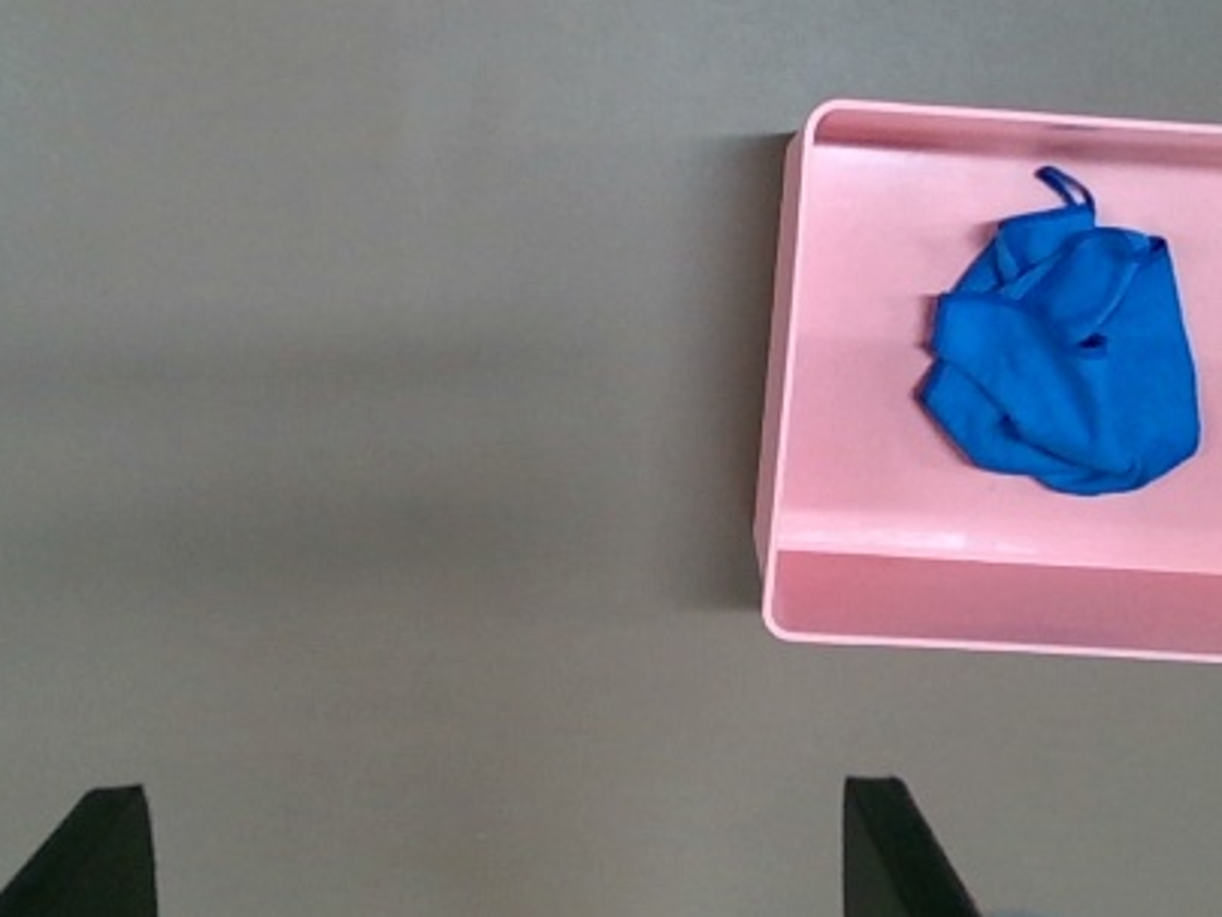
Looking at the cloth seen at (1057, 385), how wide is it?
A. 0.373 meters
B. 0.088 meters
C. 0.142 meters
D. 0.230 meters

C

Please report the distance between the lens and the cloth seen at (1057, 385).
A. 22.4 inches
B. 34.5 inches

A

